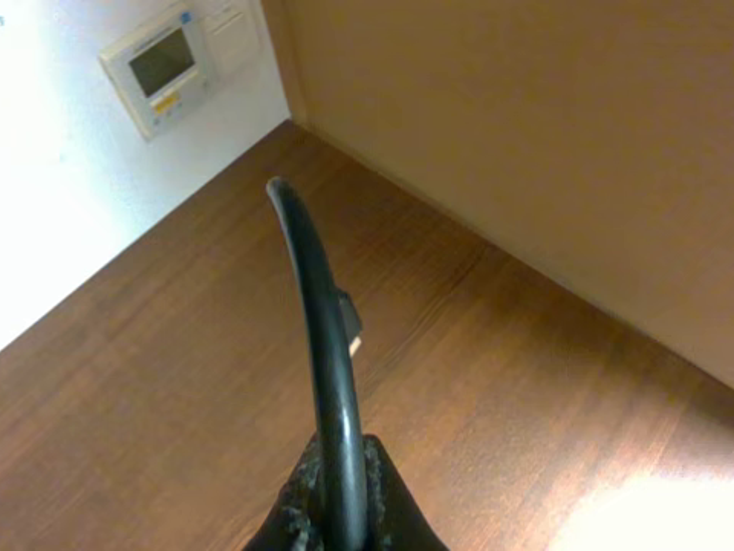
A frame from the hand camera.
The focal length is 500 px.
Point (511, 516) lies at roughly fifty-three centimetres from the camera.
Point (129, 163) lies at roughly sixty-six centimetres from the camera.
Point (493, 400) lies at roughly sixty centimetres from the camera.
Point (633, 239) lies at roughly fifty-five centimetres from the camera.
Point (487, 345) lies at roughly sixty-four centimetres from the camera.
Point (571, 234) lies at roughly sixty-one centimetres from the camera.
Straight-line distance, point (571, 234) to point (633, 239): seven centimetres.
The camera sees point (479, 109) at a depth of fifty-seven centimetres.
